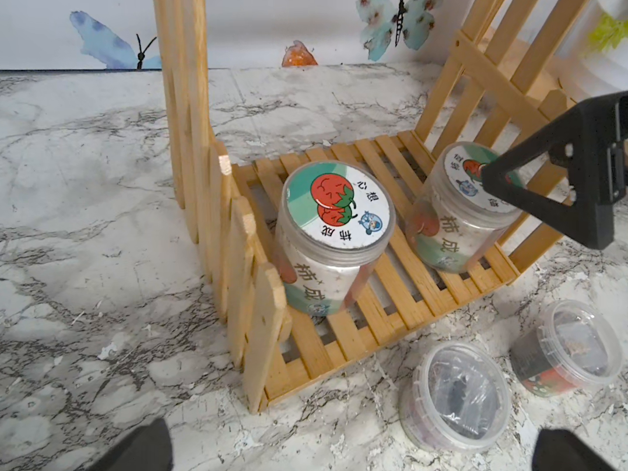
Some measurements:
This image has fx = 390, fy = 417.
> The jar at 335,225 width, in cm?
That'd be about 7.6 centimetres.
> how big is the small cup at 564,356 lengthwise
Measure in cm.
Looks like 8.3 centimetres.
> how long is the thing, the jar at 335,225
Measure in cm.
I make the jar at 335,225 about 11.3 centimetres.
